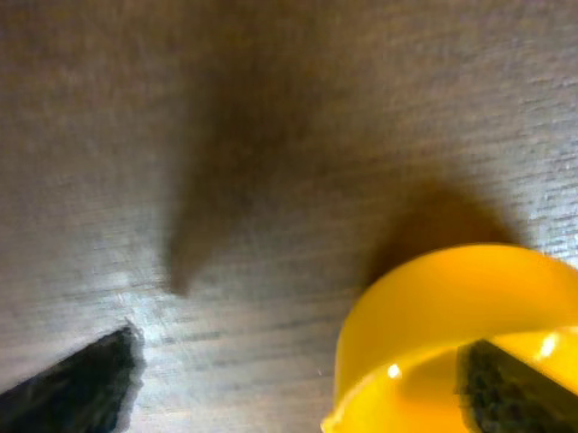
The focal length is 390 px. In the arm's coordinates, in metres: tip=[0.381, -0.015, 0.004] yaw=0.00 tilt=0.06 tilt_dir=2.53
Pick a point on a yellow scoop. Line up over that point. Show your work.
Yellow scoop: pixel (496, 294)
Spot straight below the gripper: (305, 314)
Gap right in the image ≈ 0.035 m
Gap up in the image ≈ 0.030 m
Image right, in the arm's axes = (cos(yaw), sin(yaw)) = (cos(0.00), sin(0.00)) = (1.000, 0.000)
Image up, in the arm's axes = (-sin(yaw), cos(yaw)) = (0.000, 1.000)
Move = gap right * image right + gap up * image up = 0.035 * (1.000, 0.000) + 0.030 * (0.000, 1.000) = (0.035, 0.030) m
Goal = tip + move = (0.381, -0.015) + (0.035, 0.030) = (0.416, 0.015) m
Length of the move = sqrt(0.035^2 + 0.030^2) = 0.046 m
Lined up to begin with (within 0.02 m)? 0.046 >= 0.02, so no
